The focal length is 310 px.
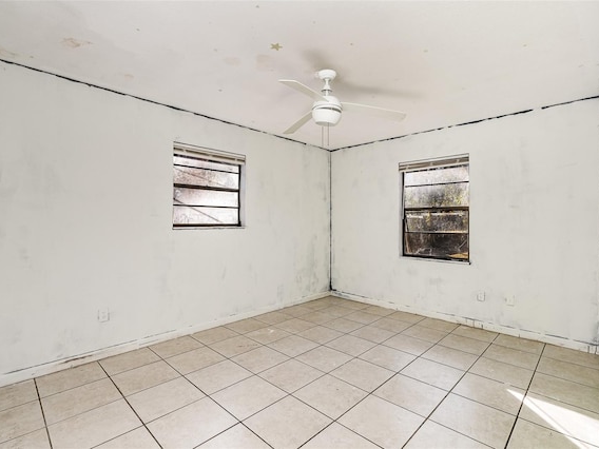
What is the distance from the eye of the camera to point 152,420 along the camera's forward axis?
2.10 m

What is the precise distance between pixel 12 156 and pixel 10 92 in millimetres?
519

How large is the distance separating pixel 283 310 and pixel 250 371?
6.12 ft

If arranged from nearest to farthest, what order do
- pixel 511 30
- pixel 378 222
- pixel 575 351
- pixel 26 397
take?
pixel 511 30
pixel 26 397
pixel 575 351
pixel 378 222

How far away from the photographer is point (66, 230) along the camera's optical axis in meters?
2.89

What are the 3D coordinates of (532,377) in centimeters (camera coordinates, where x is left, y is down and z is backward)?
(-195, 128, -256)

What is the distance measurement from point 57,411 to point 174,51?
2.70 metres

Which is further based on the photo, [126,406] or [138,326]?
[138,326]

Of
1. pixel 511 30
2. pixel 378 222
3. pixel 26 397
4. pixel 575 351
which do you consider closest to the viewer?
pixel 511 30

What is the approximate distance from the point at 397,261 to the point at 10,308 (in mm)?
4256

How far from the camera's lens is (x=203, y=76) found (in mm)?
2795

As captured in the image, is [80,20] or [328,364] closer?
[80,20]

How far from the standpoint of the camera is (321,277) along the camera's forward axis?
17.5ft

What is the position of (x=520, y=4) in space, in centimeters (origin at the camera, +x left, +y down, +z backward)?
(-129, -128, -179)

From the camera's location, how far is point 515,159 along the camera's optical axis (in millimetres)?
3508

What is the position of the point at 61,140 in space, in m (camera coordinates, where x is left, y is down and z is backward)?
(2.10, -0.74, -2.86)

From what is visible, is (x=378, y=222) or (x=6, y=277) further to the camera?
(x=378, y=222)

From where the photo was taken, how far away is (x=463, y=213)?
4075 mm

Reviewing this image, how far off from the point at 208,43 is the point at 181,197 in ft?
6.37

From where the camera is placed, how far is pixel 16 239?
8.69ft

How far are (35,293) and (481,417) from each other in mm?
3566

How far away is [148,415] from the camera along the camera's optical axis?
7.03ft

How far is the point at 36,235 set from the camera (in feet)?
8.98
